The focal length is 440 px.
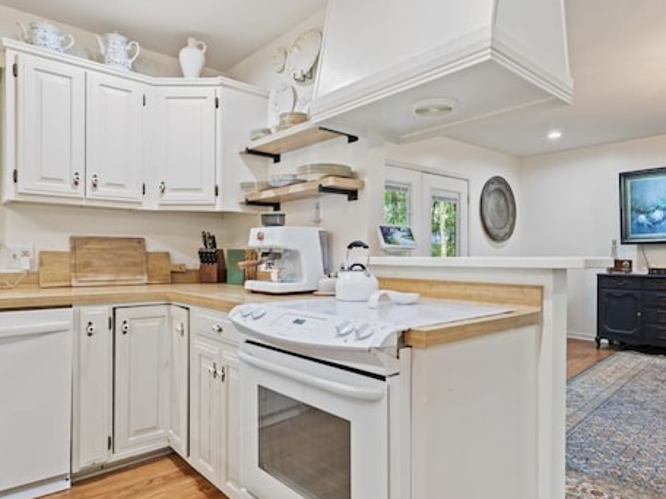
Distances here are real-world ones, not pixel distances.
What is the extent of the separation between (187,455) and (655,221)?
514 centimetres

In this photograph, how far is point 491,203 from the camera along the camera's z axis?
549cm

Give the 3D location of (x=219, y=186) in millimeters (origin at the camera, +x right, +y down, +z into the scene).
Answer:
(-690, -393, 2796)

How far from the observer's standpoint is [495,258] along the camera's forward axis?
1.61 m

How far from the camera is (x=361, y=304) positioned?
1.68 metres

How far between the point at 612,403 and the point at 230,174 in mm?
3065

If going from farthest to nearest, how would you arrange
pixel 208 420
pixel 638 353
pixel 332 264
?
pixel 638 353 → pixel 332 264 → pixel 208 420

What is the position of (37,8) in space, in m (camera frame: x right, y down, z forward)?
(-1.66, -1.37, 2.64)

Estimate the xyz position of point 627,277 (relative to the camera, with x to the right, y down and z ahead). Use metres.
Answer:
(3.20, 0.31, 4.59)

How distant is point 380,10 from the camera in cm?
175

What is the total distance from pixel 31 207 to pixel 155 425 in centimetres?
145

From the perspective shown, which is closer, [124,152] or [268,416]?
[268,416]

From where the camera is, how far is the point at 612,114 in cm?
412

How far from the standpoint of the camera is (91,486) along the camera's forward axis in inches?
86.3

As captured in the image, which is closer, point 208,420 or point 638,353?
point 208,420

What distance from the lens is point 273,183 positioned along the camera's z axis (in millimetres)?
2480

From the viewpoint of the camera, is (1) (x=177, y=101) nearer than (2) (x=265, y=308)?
No

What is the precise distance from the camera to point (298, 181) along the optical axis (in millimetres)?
2336

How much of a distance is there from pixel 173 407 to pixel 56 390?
53cm

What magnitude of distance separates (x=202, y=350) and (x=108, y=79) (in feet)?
5.57

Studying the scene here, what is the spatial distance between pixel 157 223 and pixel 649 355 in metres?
4.86

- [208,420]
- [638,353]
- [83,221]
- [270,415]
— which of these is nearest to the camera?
[270,415]

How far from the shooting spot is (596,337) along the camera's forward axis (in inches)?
192
